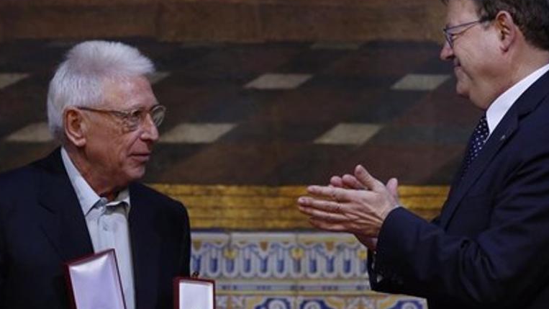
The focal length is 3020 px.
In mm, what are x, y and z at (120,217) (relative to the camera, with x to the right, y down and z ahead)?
(-413, 168, 8086)

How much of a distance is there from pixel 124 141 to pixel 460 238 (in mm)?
1303

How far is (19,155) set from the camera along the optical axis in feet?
37.5

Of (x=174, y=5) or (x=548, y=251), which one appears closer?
(x=548, y=251)

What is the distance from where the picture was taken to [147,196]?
8315mm

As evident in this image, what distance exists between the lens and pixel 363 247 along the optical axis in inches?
436

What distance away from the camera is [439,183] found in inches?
440

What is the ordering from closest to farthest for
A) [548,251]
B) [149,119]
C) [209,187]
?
[548,251] < [149,119] < [209,187]

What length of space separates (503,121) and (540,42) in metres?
0.21

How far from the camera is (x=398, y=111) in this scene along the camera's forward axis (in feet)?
36.9

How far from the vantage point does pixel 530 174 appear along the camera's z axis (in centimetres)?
686

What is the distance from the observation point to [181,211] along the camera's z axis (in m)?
8.48

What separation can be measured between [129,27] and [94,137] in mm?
3724

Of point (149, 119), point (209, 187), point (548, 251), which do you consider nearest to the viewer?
point (548, 251)

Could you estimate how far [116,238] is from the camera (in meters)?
8.01

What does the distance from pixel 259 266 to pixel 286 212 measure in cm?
23

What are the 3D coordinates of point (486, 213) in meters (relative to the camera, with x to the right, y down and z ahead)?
(0.49, 0.14, 6.98)

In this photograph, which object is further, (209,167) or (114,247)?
(209,167)

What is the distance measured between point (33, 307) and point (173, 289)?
16.4 inches

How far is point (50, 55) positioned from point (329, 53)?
109 cm

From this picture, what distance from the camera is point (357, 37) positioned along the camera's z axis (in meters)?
11.4

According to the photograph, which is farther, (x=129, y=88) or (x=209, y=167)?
(x=209, y=167)

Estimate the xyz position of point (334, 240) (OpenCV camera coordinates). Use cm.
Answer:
(22, 32, 1118)
